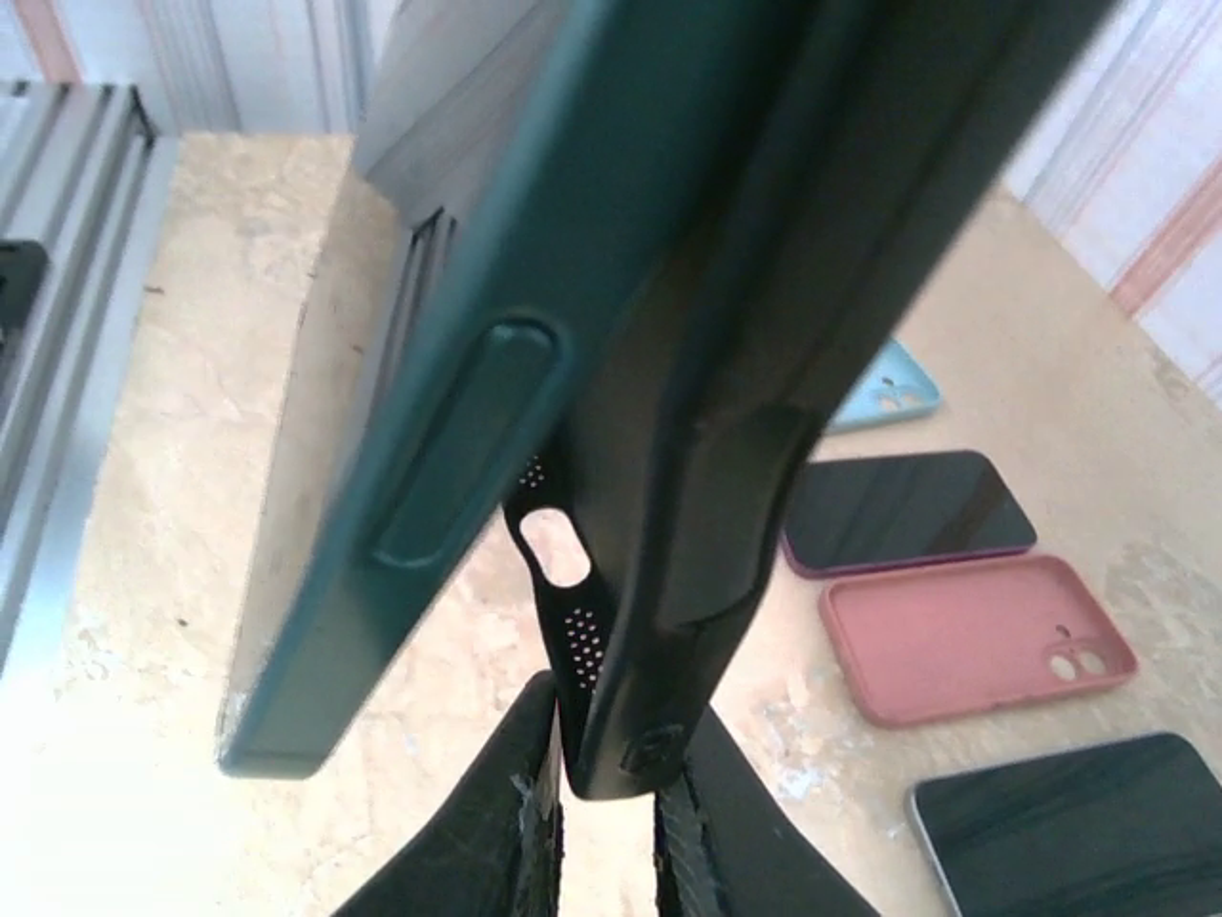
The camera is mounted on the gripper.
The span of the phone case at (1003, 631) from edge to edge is 7.7cm.
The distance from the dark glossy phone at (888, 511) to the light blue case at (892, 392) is 9.9cm.
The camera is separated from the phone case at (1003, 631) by 38.1cm.
